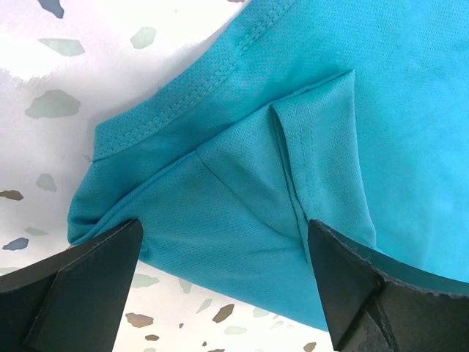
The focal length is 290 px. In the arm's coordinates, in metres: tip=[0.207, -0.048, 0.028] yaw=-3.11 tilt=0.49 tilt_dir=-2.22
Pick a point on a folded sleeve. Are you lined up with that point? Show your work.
Folded sleeve: pixel (293, 169)
Where the gripper would land: (216, 212)
Error right in the picture ≈ 0.045 m
Error up in the picture ≈ 0.021 m
Picture right, in the arm's axes = (cos(yaw), sin(yaw)) = (cos(-3.11), sin(-3.11)) = (-1.000, -0.032)
Picture up, in the arm's axes = (-sin(yaw), cos(yaw)) = (0.032, -1.000)
Move = error right · picture right + error up · picture up = 0.045 · (-1.000, -0.032) + 0.021 · (0.032, -1.000) = (-0.044, -0.022) m
New position = tip + move = (0.207, -0.048) + (-0.044, -0.022) = (0.163, -0.070) m
Length of the move = √((-0.044)² + (-0.022)²) = 0.049 m
Lined up (within 0.02 m)? 0.049 ≥ 0.02, so no
